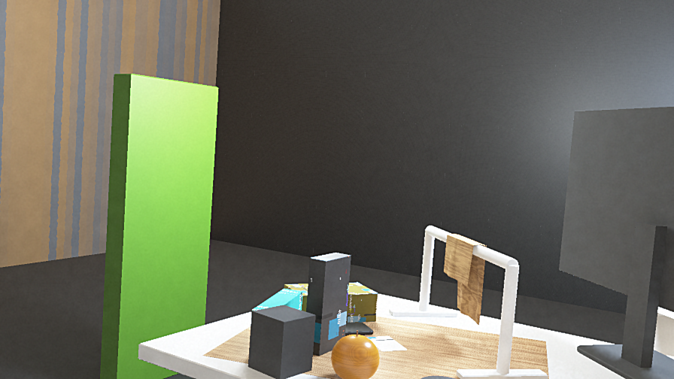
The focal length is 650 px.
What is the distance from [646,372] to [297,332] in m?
0.656

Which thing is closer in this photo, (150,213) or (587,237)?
(587,237)

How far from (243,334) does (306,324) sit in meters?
0.246

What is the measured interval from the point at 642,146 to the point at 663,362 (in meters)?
0.424

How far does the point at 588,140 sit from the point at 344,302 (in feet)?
2.214

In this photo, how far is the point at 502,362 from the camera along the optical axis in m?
1.121

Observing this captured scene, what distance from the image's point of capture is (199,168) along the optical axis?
104.65 inches

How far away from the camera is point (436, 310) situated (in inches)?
60.02

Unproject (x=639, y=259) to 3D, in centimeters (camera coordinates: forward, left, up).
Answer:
(123.8, -57.8, -13.5)

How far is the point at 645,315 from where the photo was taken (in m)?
1.212

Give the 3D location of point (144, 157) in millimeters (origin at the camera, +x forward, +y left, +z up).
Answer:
(2408, 718, 119)

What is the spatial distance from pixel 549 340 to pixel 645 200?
360 millimetres

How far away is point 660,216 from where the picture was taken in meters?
1.226

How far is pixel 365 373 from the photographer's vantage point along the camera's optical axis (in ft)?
3.413

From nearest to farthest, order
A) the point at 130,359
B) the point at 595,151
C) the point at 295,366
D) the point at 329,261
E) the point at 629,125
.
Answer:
1. the point at 295,366
2. the point at 329,261
3. the point at 629,125
4. the point at 595,151
5. the point at 130,359

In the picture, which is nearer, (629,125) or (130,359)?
(629,125)

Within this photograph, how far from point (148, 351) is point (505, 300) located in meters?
0.642

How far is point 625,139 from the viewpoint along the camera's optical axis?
1.333 metres

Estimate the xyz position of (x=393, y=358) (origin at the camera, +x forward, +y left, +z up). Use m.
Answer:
(1.201, -0.105, -0.313)

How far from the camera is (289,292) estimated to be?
51.16 inches

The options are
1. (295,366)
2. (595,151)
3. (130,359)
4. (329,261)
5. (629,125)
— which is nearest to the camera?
(295,366)

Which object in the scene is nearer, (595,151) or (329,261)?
(329,261)

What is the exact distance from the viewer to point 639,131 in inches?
50.88
